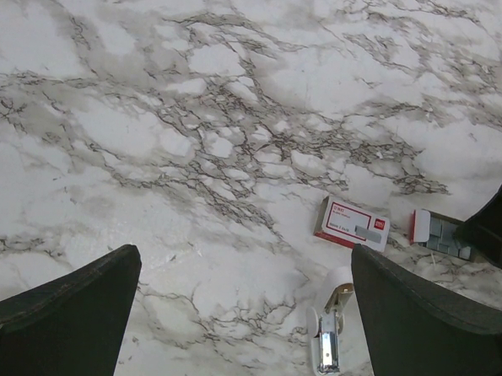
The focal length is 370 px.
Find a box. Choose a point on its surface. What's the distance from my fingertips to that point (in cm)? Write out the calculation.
Where the fingertips would meet: at (244, 253), depth ≈ 14.9 cm
Box: at (349, 225), depth ≈ 35.3 cm
Forward = object depth - fingertip depth = 35.3 - 14.9 = 20.4 cm
Right of the fingertips ≈ 9.1 cm
Down from the fingertips ≈ -0.1 cm
Straight-line distance = √(forward² + right² + down²) = √(20.4² + 9.1² + (-0.1)²) = 22.3 cm
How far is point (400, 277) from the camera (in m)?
0.105
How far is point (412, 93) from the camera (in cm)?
42.6
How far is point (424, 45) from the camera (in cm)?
44.7
